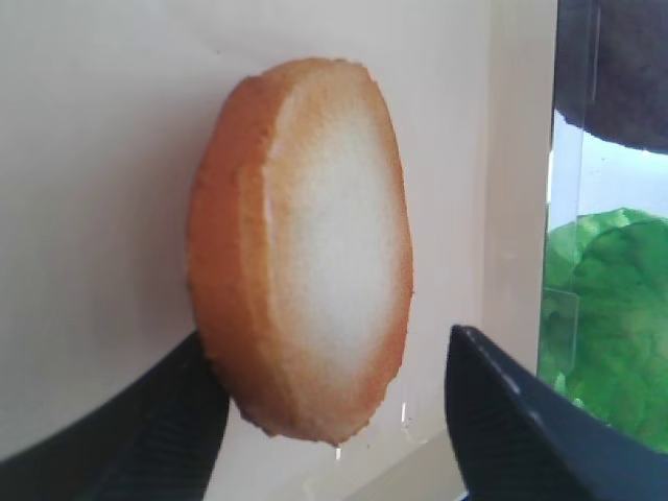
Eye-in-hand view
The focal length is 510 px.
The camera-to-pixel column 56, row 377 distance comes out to 119 mm.
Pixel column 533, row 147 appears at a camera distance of 211 mm.
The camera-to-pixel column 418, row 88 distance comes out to 184 mm.
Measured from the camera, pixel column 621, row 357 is 249 mm away.
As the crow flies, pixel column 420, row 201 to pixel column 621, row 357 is 139 mm.
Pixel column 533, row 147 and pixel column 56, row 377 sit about 185 mm from each other.
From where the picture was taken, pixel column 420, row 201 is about 195 mm away.
